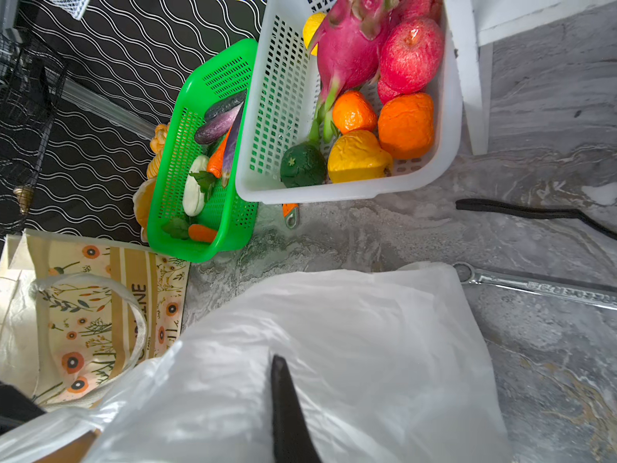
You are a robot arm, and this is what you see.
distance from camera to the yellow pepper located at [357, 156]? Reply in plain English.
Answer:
Looking through the camera, the yellow pepper located at [357, 156] is about 29.3 cm away.
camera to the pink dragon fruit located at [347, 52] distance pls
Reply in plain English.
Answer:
From the viewpoint of this photo, the pink dragon fruit located at [347, 52] is 29.1 cm away.
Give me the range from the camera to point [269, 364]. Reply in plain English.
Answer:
Looking through the camera, point [269, 364] is about 13.7 cm away.
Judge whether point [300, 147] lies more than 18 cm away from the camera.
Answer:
Yes
